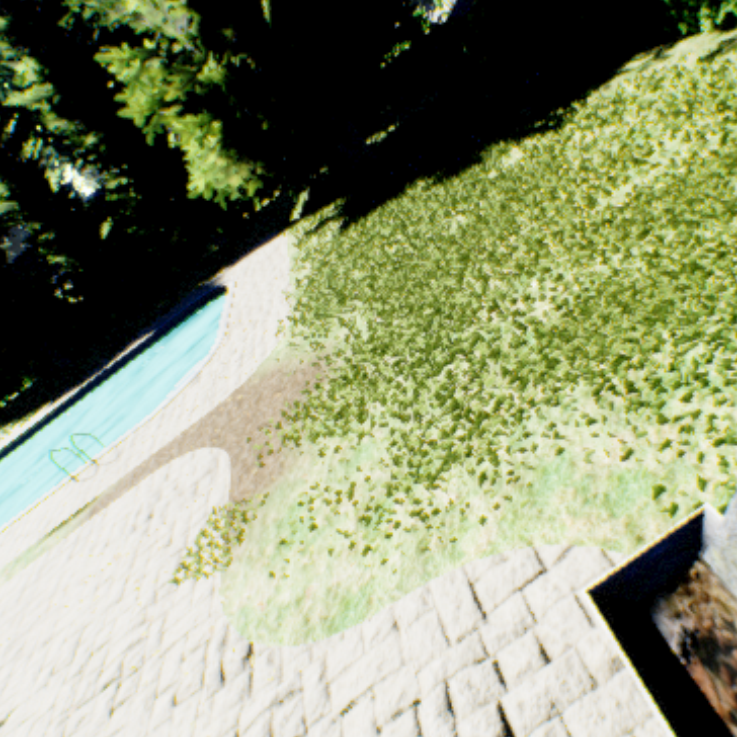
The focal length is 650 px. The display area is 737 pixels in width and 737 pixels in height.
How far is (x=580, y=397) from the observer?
6.98m

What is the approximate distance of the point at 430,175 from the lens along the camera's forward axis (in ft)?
60.1

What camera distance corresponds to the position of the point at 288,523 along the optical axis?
8811mm

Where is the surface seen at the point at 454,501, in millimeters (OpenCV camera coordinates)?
(969, 1447, 7074)

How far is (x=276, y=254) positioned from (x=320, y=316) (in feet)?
32.0

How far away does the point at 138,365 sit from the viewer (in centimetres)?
2709

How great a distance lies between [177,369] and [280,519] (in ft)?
63.7

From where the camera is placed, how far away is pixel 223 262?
29.4 metres

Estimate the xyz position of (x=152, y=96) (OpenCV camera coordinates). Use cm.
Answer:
(-694, -892, 2167)

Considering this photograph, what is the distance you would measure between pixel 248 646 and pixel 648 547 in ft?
23.6

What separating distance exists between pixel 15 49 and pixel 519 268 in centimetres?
2802

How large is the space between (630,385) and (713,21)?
10.7 metres

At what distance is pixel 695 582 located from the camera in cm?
114

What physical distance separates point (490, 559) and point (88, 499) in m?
12.0

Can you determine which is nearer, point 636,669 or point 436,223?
point 636,669

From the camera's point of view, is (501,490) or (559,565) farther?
(501,490)

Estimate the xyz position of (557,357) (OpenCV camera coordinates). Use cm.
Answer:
(233, -14, 772)

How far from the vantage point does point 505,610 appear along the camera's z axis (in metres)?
5.55

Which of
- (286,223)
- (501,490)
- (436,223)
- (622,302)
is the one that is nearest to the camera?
(501,490)

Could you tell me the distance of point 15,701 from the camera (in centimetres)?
1019

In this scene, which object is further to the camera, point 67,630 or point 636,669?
point 67,630

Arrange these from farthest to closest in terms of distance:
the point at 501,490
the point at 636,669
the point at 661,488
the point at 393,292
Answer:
1. the point at 393,292
2. the point at 501,490
3. the point at 661,488
4. the point at 636,669

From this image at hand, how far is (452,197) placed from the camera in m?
15.4
